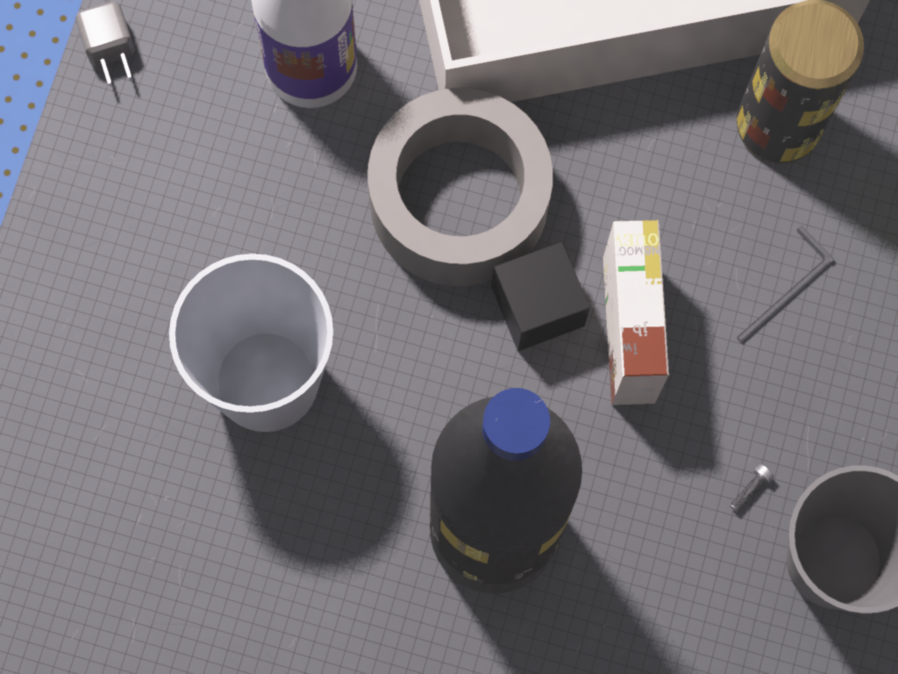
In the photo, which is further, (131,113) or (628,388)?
(131,113)

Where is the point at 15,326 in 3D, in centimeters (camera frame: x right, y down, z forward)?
(-26.0, -0.7, 125.9)

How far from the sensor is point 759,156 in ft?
4.22

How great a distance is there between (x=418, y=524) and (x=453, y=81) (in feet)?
0.86

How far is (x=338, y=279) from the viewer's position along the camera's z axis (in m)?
1.27

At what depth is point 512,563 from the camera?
1.11 meters

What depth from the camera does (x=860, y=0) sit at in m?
1.25

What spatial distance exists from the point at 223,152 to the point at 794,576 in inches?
16.87

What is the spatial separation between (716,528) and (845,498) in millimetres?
80

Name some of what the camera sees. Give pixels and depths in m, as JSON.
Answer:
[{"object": "plug", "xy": [105, 35], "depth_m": 1.277}, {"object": "hex key", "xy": [793, 290], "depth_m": 1.267}]

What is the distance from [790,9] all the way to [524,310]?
228mm

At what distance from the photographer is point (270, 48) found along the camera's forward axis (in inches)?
48.16

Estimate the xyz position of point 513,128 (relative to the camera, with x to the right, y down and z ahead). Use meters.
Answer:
(0.038, -0.124, 1.244)

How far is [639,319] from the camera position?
1189mm

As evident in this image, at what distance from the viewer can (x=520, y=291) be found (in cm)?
122.3

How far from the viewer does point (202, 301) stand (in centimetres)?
117.1

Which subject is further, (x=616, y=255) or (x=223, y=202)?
(x=223, y=202)
